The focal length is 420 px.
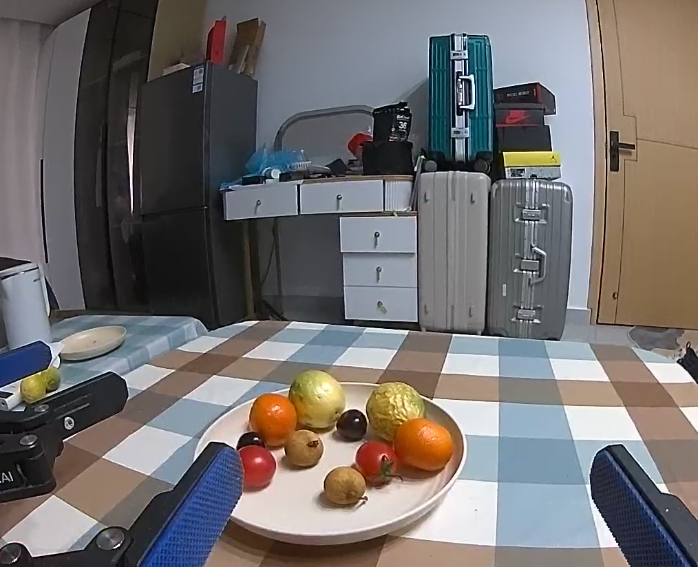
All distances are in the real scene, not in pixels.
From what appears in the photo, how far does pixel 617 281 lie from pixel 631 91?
1104mm

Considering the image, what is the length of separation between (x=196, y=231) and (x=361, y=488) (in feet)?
6.873

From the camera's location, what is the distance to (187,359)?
55.4 cm

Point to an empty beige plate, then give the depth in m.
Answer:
(91, 342), 0.872 m

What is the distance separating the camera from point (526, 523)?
216 millimetres

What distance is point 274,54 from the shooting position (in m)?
2.381

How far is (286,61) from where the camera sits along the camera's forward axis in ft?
7.755

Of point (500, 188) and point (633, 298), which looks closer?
point (500, 188)

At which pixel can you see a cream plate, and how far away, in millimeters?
(329,535), 195 millimeters

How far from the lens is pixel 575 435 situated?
0.308 meters

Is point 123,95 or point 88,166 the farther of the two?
point 88,166

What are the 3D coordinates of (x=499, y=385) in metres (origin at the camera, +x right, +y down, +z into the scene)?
(0.159, 0.108, 0.420)

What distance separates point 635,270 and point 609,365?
196.2cm

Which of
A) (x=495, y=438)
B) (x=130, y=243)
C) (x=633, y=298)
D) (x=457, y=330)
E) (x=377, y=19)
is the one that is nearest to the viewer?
(x=495, y=438)

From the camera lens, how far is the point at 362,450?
0.921 ft

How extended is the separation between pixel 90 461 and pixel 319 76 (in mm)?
2444

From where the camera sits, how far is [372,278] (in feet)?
6.292

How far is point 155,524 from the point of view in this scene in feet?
0.232

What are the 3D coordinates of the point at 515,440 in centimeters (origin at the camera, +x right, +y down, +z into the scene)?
(13.7, 13.0, 31.4)
